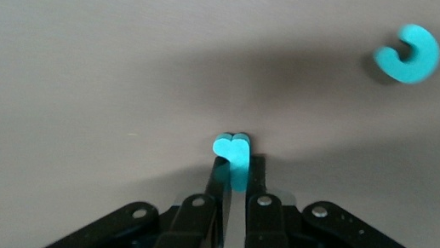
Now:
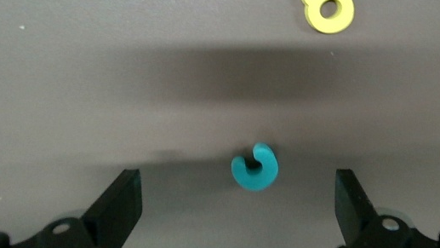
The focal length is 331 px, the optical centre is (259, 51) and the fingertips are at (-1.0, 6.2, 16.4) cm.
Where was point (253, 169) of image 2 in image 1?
[405, 57]
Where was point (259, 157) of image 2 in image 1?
[409, 38]
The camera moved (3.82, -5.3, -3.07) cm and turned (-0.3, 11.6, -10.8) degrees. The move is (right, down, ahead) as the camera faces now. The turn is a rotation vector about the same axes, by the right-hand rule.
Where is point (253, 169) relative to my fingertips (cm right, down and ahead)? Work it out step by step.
Same point in image 1: (405, 57)
Lens distortion: small
With the camera's turn undone = (405, 57) rotated by (0.3, -11.6, 10.8) degrees = (328, 74)
Parallax in y = 74 − 169 = -95 px
Pixels from centre = 74 − 51 = 23 px
Depth = (focal length × move down − pixels from centre × move ahead) / parallax = (331 × (-5.3) − 23 × (-3.07)) / (-95) = (-1754.3 − (-70.61)) / (-95) = -1683.69 / (-95) = 17.7 cm
Right of the camera = (x − centre x) × depth / focal length = (253 − 259) × 17.7 / 331 = -0.3 cm
Down from the camera = (y − centre y) × depth / focal length = (169 − 51) × 17.7 / 331 = 6.3 cm
Offset = (right, down, depth) − fingertips = (-0.3, 6.3, 17.7) − (-1.0, 6.2, 16.4) = (0.7, 0.1, 1.3) cm
Would closing now pinch that exact spot? maybe
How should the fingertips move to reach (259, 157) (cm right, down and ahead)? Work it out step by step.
Same point in image 1: (409, 38)
Lens distortion: small
With the camera's turn undone = (409, 38) rotated by (0.3, -11.6, 10.8) degrees = (334, 58)
Parallax in y = 58 − 157 = -99 px
Pixels from centre = 58 − 51 = 7 px
Depth = (focal length × move down − pixels from centre × move ahead) / parallax = (331 × (-5.3) − 7 × (-3.07)) / (-99) = (-1754.3 − (-21.49)) / (-99) = -1732.81 / (-99) = 17.5 cm
Right of the camera = (x − centre x) × depth / focal length = (259 − 259) × 17.5 / 331 = 0.0 cm
Down from the camera = (y − centre y) × depth / focal length = (157 − 51) × 17.5 / 331 = 5.6 cm
Offset = (right, down, depth) − fingertips = (0.0, 5.6, 17.5) − (-1.0, 6.2, 16.4) = (1.0, -0.6, 1.1) cm
Would closing now pinch that exact spot? maybe
